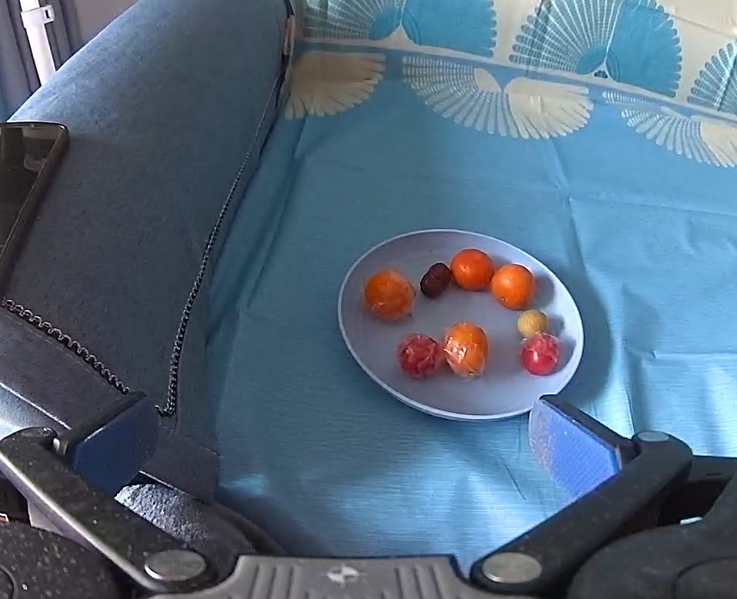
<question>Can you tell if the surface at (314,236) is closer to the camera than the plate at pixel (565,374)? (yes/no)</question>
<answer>No.</answer>
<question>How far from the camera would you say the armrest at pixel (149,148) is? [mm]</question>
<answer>It's 379 millimetres away.</answer>
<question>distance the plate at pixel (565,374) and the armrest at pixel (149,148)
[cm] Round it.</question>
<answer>35 centimetres or so.</answer>
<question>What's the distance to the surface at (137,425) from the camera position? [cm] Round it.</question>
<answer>I'd estimate 12 centimetres.</answer>
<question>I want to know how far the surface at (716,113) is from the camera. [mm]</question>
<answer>The depth is 738 millimetres.</answer>
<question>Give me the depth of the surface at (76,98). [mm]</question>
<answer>Maybe 373 millimetres.</answer>
